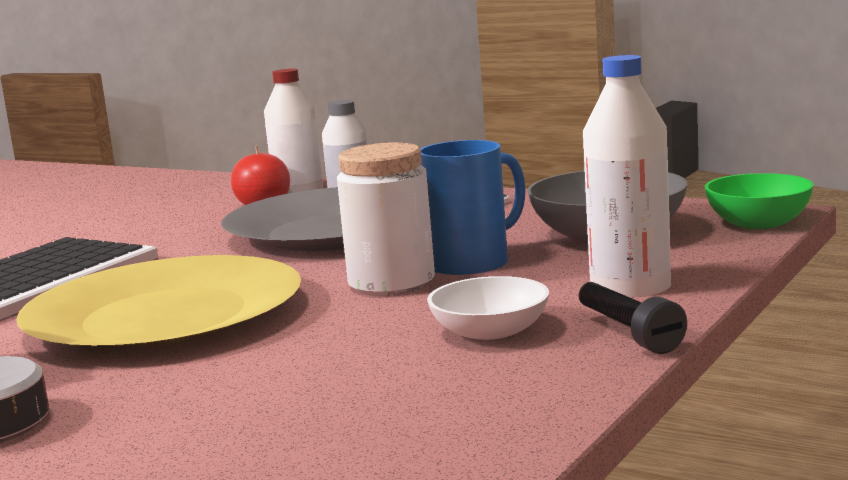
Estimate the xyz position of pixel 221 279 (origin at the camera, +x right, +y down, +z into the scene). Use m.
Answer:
(-0.182, 0.036, 1.073)

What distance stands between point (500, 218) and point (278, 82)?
1.433ft

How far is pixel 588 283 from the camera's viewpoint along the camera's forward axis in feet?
2.990

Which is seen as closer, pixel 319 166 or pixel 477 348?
pixel 477 348

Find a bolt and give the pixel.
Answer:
(645, 318)

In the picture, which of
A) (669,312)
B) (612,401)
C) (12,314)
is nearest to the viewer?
(612,401)

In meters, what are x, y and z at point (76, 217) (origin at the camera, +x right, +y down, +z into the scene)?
(-0.408, -0.026, 1.400)

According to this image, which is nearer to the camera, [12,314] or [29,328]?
[29,328]

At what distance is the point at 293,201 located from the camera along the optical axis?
1310mm

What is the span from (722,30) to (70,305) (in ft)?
10.602

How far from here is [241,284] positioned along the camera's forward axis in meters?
1.055

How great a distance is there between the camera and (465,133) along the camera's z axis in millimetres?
4655

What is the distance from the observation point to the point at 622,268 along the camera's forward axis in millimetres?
952

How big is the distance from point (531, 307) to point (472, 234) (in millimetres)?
188

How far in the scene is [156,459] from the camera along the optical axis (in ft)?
2.414

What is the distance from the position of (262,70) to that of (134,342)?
10.606 ft

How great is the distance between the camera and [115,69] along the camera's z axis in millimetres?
3711

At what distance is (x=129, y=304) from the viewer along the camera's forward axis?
103.7 cm
